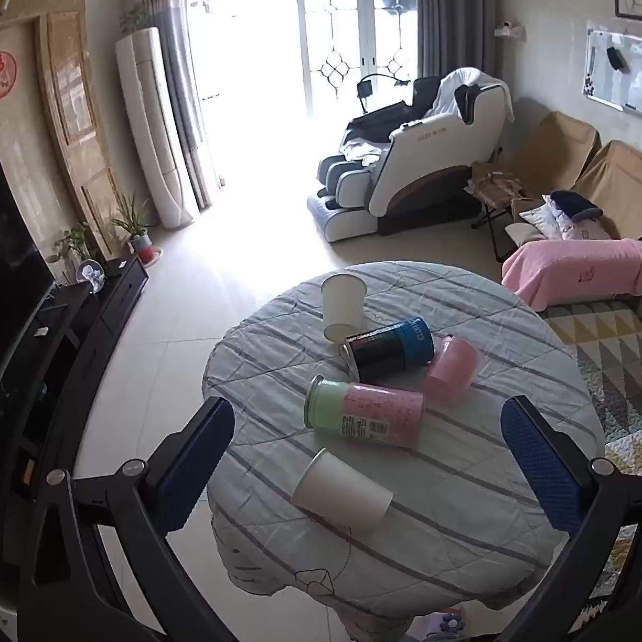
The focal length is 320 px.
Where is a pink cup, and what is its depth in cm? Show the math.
Position in the image: (451, 368)
Edges: (438, 401), (466, 341)
Apparent span = √((466 − 438)² + (401 − 341)²) = 66 px
Physical span ≈ 8.5 cm
Depth = focal length × physical span / apparent span = 320 × 8.5 / 66 = 41.2 cm
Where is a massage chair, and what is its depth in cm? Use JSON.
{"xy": [415, 170], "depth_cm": 172.4}
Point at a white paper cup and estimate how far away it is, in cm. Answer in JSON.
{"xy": [342, 491], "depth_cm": 27.4}
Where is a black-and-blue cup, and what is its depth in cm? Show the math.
Position in the image: (388, 347)
Edges: (349, 363), (432, 339)
Apparent span = √((432 − 349)² + (363 − 339)²) = 86 px
Physical span ≈ 11.3 cm
Depth = focal length × physical span / apparent span = 320 × 11.3 / 86 = 42.0 cm
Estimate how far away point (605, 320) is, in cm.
91.9
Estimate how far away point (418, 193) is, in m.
1.85
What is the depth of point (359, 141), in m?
2.01
